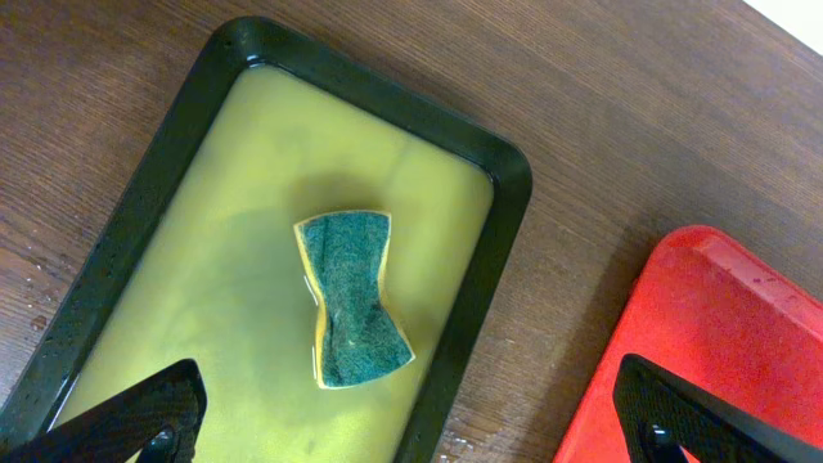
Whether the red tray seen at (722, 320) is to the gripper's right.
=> Yes.
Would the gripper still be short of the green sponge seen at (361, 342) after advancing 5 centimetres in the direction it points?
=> Yes.
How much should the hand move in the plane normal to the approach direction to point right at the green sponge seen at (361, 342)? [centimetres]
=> Move 2.6 centimetres to the left and 7.7 centimetres down.
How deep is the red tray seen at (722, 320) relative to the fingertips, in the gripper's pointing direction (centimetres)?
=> Roughly 17.8 centimetres ahead of the tips.
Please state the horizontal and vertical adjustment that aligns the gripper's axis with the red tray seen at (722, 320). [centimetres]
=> In the end effector's frame, pointing the fingers straight at the red tray seen at (722, 320) calls for a shift of 23.1 centimetres to the right and 12.2 centimetres down.
